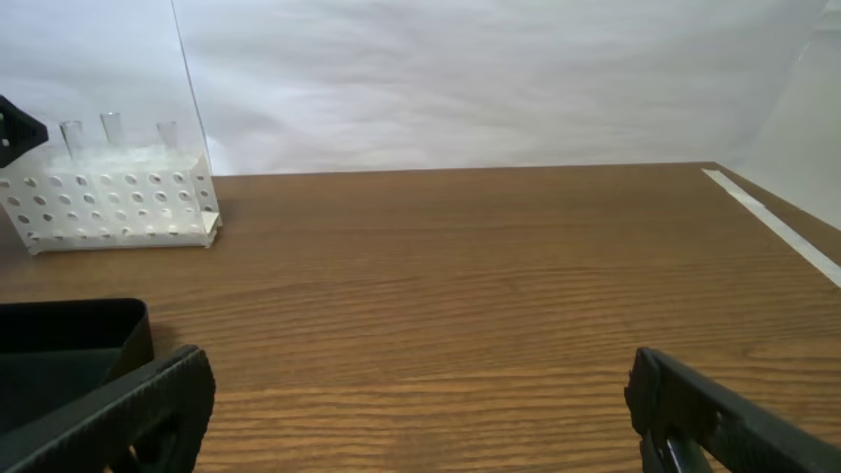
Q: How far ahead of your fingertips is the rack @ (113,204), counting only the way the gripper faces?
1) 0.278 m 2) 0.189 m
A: 1
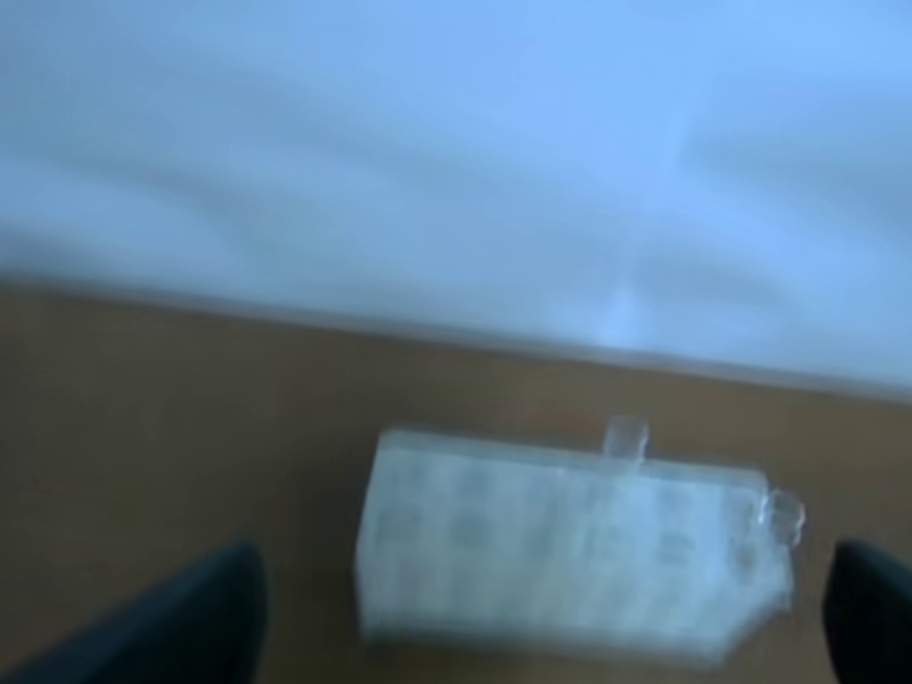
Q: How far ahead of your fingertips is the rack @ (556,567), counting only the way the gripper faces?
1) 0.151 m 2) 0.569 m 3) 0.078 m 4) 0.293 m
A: 1
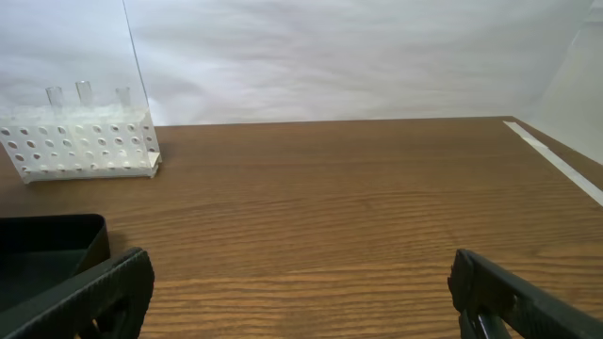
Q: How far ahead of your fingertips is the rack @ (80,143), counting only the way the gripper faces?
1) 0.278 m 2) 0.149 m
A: 1
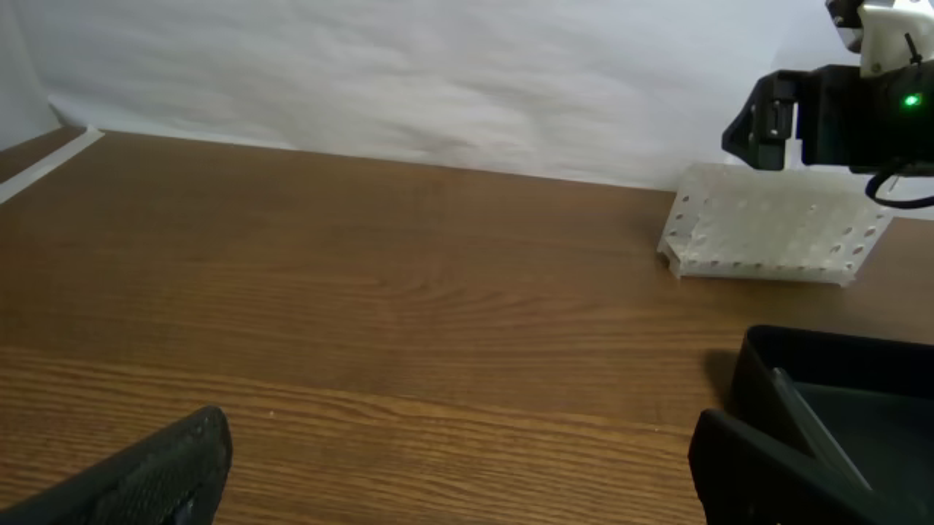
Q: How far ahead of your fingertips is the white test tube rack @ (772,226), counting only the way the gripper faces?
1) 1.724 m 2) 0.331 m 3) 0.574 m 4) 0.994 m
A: 2
